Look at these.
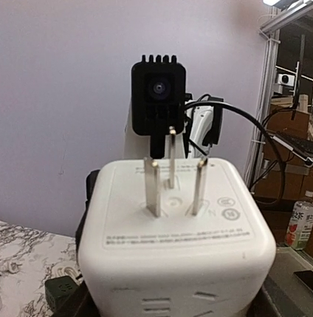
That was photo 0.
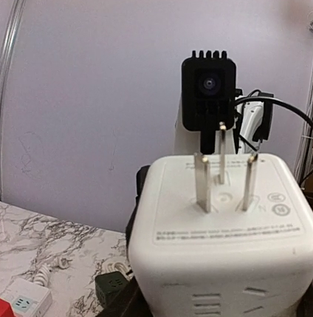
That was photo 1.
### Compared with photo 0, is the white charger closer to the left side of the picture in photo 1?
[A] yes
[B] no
B

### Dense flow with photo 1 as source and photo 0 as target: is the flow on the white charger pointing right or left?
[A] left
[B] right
A

